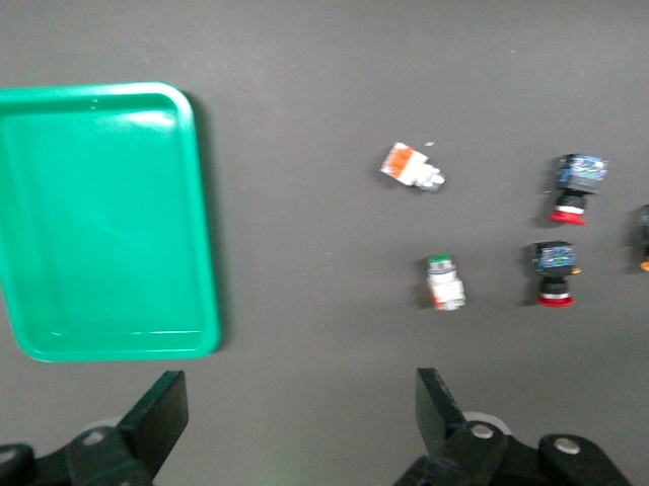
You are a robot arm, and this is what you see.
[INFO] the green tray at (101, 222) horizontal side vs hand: left
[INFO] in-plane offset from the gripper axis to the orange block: right 10.2 centimetres / up 12.5 centimetres
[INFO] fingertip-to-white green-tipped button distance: 33.3 centimetres
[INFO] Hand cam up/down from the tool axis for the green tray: up
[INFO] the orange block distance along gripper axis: 28.3 centimetres
